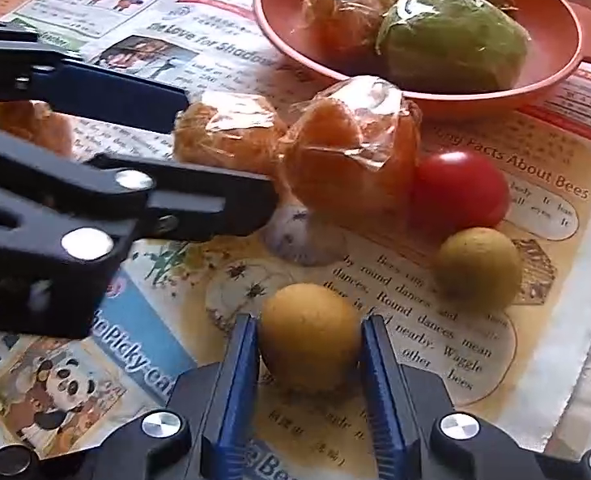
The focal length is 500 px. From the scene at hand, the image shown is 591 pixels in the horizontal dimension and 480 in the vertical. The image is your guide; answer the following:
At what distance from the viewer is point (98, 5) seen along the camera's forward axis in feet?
0.95

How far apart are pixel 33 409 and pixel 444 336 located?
0.12m

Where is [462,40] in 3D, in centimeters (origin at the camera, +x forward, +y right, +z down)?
(15.2, 5.7, -6.7)

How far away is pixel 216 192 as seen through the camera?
0.12 metres

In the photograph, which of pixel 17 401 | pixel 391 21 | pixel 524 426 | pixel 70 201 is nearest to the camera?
pixel 70 201

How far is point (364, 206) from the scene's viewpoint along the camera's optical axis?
13.2cm

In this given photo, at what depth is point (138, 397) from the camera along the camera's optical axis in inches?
5.12

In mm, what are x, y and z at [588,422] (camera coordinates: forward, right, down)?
(108, 76, 49)

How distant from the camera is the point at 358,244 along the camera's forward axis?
151mm

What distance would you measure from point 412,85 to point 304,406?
0.379 feet

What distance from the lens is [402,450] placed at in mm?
77

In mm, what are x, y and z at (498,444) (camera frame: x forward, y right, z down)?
(73, 33, 35)

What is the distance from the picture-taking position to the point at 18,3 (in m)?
0.33

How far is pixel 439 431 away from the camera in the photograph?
0.08m

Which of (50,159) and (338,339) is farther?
(338,339)

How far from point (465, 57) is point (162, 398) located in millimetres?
143

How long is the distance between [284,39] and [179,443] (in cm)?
17.3

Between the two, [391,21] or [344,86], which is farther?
[391,21]

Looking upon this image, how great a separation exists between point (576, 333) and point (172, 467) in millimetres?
110

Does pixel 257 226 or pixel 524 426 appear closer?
pixel 524 426

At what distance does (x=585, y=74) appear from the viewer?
0.18m

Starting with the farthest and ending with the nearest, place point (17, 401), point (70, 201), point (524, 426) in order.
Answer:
point (17, 401)
point (524, 426)
point (70, 201)

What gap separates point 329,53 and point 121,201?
130 millimetres
